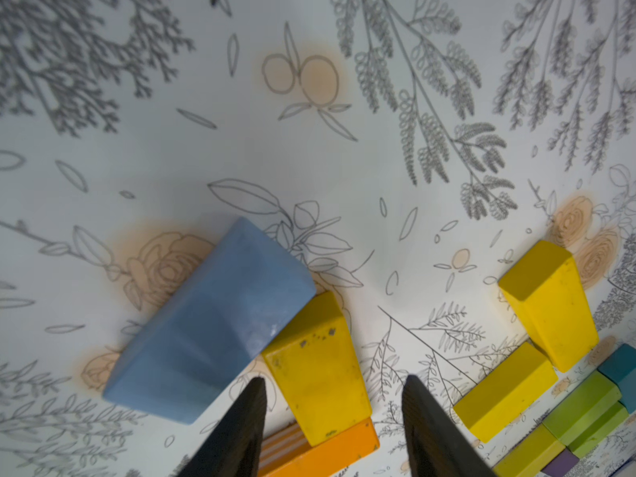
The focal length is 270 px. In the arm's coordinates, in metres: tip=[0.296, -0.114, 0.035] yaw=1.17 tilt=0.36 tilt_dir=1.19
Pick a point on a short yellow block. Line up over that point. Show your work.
Short yellow block: at (534, 452)
Spot straight below the gripper: (325, 377)
Offset right in the picture: about 0.178 m
Offset up in the picture: about -0.160 m
Picture right, in the arm's axes = (cos(yaw), sin(yaw)) = (cos(1.17), sin(1.17)) = (0.390, 0.921)
Picture up, in the arm's axes = (-sin(yaw), cos(yaw)) = (-0.921, 0.390)
Move = offset right * picture right + offset up * picture up = 0.178 * (0.390, 0.921) + (-0.160) * (-0.921, 0.390) = (0.217, 0.102) m
New position = tip + move = (0.296, -0.114) + (0.217, 0.102) = (0.513, -0.012) m
Length of the move = sqrt(0.217^2 + 0.102^2) = 0.240 m
Lined up already (within 0.02 m)? 0.240 >= 0.02, so no
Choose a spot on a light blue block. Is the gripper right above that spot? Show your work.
Light blue block: at (251, 287)
Spot straight below the gripper: (325, 377)
Offset right in the picture: about -0.021 m
Offset up in the picture: about 0.042 m
Picture right, in the arm's axes = (cos(yaw), sin(yaw)) = (cos(1.17), sin(1.17)) = (0.390, 0.921)
Picture up, in the arm's axes = (-sin(yaw), cos(yaw)) = (-0.921, 0.390)
Move = offset right * picture right + offset up * picture up = -0.021 * (0.390, 0.921) + 0.042 * (-0.921, 0.390) = (-0.047, -0.003) m
New position = tip + move = (0.296, -0.114) + (-0.047, -0.003) = (0.249, -0.117) m
Length of the move = sqrt((-0.047)^2 + (-0.003)^2) = 0.047 m
Lined up (within 0.02 m)? 0.047 >= 0.02, so no
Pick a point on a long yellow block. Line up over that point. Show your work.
Long yellow block: at (523, 376)
Spot straight below the gripper: (325, 377)
Offset right in the picture: about 0.119 m
Offset up in the picture: about -0.050 m
Picture right, in the arm's axes = (cos(yaw), sin(yaw)) = (cos(1.17), sin(1.17)) = (0.390, 0.921)
Picture up, in the arm's axes = (-sin(yaw), cos(yaw)) = (-0.921, 0.390)
Move = offset right * picture right + offset up * picture up = 0.119 * (0.390, 0.921) + (-0.050) * (-0.921, 0.390) = (0.092, 0.090) m
New position = tip + move = (0.296, -0.114) + (0.092, 0.090) = (0.388, -0.024) m
Length of the move = sqrt(0.092^2 + 0.090^2) = 0.129 m
Lined up already (within 0.02 m)? 0.129 >= 0.02, so no
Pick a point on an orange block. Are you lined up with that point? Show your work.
Orange block: at (290, 458)
Spot straight below the gripper: (325, 377)
Offset right in the picture: about -0.016 m
Offset up in the picture: about -0.046 m
Picture right, in the arm's axes = (cos(yaw), sin(yaw)) = (cos(1.17), sin(1.17)) = (0.390, 0.921)
Picture up, in the arm's axes = (-sin(yaw), cos(yaw)) = (-0.921, 0.390)
Move = offset right * picture right + offset up * picture up = -0.016 * (0.390, 0.921) + (-0.046) * (-0.921, 0.390) = (0.036, -0.033) m
New position = tip + move = (0.296, -0.114) + (0.036, -0.033) = (0.332, -0.147) m
Length of the move = sqrt(0.036^2 + (-0.033)^2) = 0.049 m
Lined up (within 0.02 m)? 0.049 >= 0.02, so no
